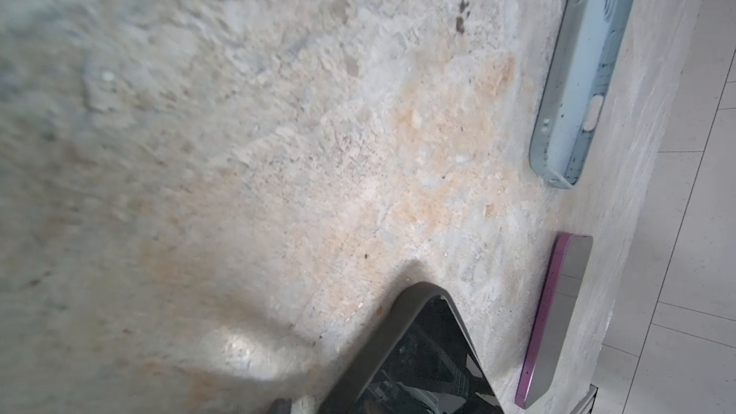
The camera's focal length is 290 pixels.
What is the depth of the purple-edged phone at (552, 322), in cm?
24.7
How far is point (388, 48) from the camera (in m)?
0.094
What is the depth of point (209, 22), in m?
0.063
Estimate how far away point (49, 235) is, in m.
0.054
